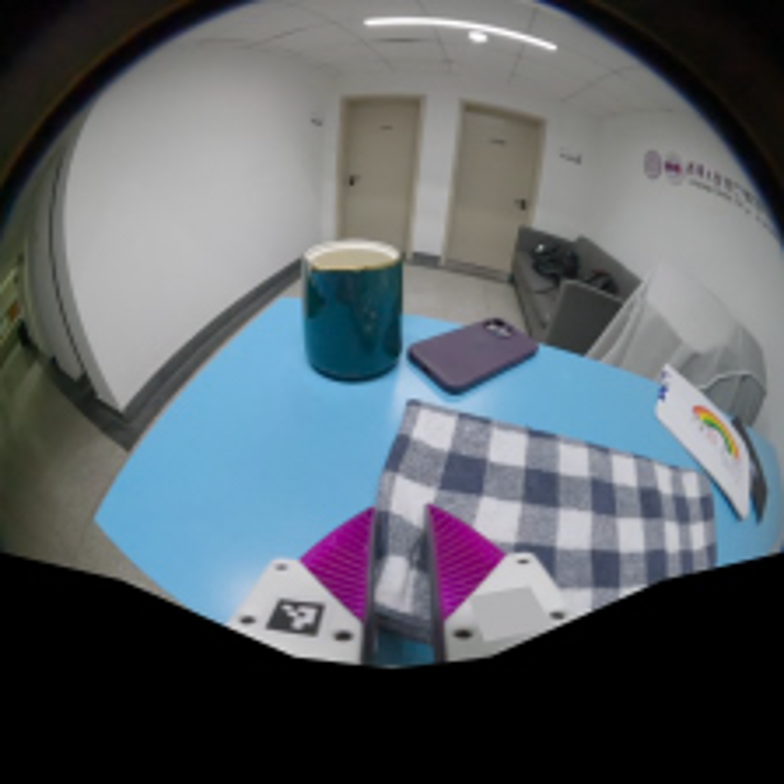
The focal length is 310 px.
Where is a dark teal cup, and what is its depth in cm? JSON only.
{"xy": [351, 288], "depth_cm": 24.4}
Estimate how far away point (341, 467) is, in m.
0.229
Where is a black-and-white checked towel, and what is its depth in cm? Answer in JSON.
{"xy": [607, 526], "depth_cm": 17.5}
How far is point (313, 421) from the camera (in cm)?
26.1
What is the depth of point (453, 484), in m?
0.212
